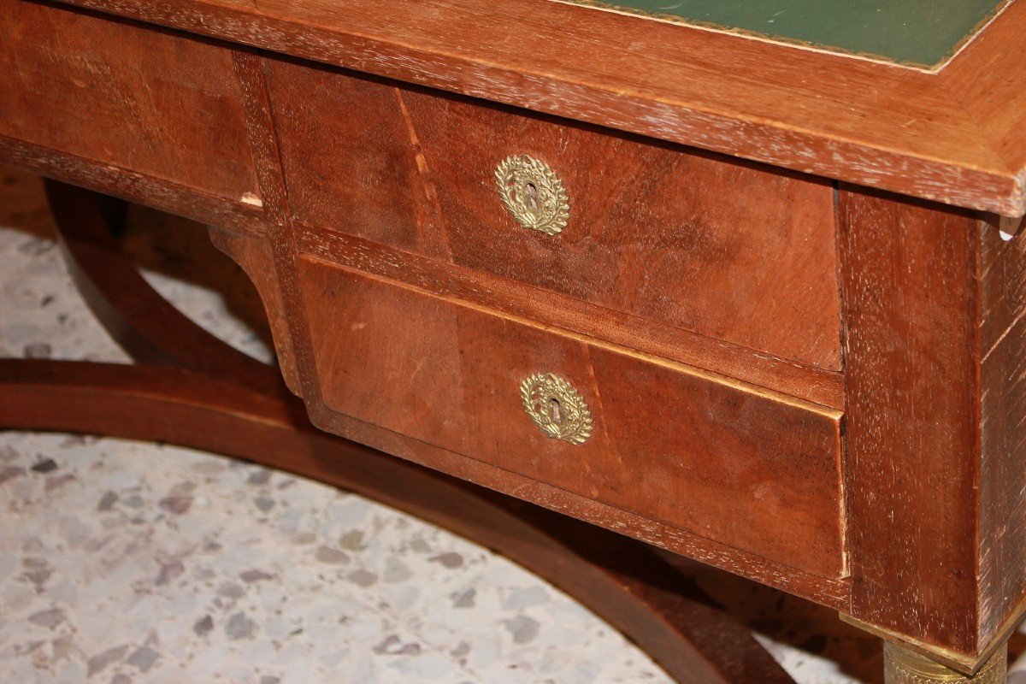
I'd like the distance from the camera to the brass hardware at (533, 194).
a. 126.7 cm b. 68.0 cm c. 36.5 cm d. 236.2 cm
a
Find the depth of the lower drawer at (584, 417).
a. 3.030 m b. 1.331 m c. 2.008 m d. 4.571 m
b
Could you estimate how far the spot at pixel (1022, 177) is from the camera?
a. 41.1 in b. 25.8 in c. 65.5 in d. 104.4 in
a
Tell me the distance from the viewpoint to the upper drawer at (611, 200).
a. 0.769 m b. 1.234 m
b
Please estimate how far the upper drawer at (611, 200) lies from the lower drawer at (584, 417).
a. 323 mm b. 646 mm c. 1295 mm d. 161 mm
d
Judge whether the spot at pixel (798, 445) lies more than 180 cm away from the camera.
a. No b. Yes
a
